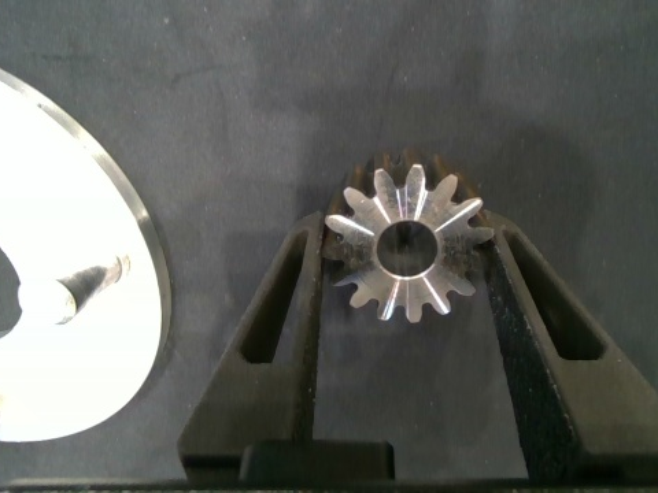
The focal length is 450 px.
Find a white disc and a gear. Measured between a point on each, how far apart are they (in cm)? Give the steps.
White disc: pixel (14, 169), depth ≈ 12.2 cm
Gear: pixel (395, 267), depth ≈ 11.7 cm
Difference in the image plane ≈ 10.8 cm
Depth difference = 12.2 − 11.7 = 0.5 cm
Total distance = √(difference in the image plane² + depth difference²) = √(10.8² + 0.5²) = 10.8 cm
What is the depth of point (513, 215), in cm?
12.8
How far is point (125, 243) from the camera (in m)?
0.13
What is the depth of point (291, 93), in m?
0.12
